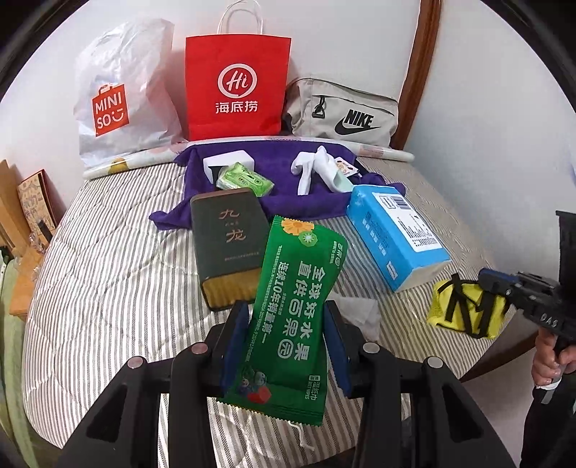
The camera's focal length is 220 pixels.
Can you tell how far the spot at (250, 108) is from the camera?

0.429 m.

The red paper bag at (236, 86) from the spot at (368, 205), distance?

0.380 m.

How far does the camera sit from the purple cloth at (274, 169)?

0.405 m.

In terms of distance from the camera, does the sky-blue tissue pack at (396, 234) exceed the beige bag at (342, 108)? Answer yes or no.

No.

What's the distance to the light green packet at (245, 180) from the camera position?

0.307 m.

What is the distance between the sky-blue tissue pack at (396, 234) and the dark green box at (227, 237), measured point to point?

0.196 m.

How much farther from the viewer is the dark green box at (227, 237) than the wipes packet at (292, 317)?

0.089 m.

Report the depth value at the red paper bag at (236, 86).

0.377 m.

